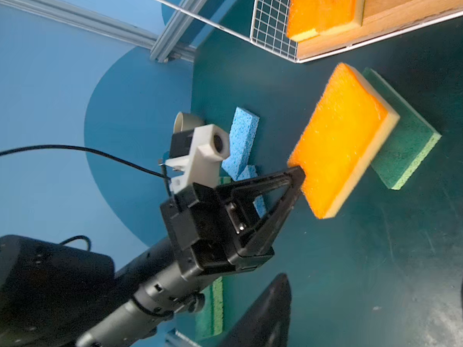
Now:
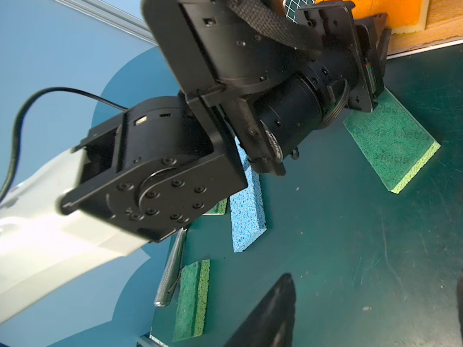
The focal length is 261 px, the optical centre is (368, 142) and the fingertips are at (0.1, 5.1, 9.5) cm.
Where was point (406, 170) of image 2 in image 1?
[406, 165]
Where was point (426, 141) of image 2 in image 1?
[425, 133]
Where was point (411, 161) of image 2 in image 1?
[410, 156]
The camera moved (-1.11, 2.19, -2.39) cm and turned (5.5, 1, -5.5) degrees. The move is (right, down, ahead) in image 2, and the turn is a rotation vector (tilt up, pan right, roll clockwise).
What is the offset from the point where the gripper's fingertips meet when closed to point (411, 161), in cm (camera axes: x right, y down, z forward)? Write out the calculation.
Match in image 1: (410, 156)
Lens distortion: small
Without the rotation = (410, 156) rotated by (-5.5, -1, 5.5) degrees = (403, 185)
Disparity in y = 185 - 161 = 24 px
Pixels from centre = 185 - 142 = 43 px
Depth = (focal length * move down - pixels from centre * move ahead) / disparity = (261 * 2.19 - 43 * (-2.39)) / 24 = (571.59 - (-102.77)) / 24 = 674.36 / 24 = 28.1 cm
Right of the camera = (x - centre x) * depth / focal length = (411 - 368) * 28.1 / 261 = 4.6 cm
Down from the camera = (y - centre y) * depth / focal length = (161 - 142) * 28.1 / 261 = 2.0 cm
From the fingertips = (right, down, depth) - fingertips = (4.6, 2.0, 28.1) - (0.1, 5.1, 9.5) = (4.5, -3.1, 18.6) cm
Would closing now pinch that exact spot? no
